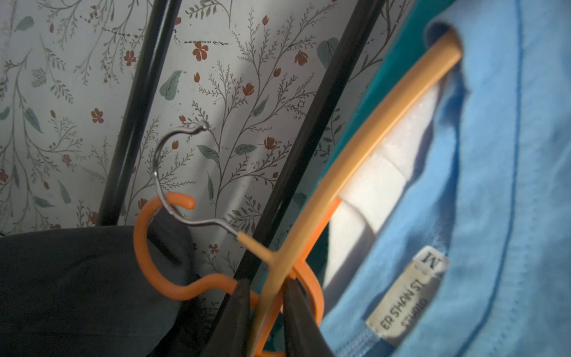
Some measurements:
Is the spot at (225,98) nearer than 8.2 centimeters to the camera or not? no
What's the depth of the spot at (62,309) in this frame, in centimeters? Approximately 15.4 centimeters.
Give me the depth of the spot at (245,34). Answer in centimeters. I'd say 18.3 centimeters.
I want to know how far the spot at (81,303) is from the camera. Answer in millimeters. The spot at (81,303) sits about 160 millimeters away.
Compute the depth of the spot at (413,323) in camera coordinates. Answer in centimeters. It's roughly 8.7 centimeters from the lens.
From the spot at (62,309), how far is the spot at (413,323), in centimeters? Estimated: 23.7 centimeters.
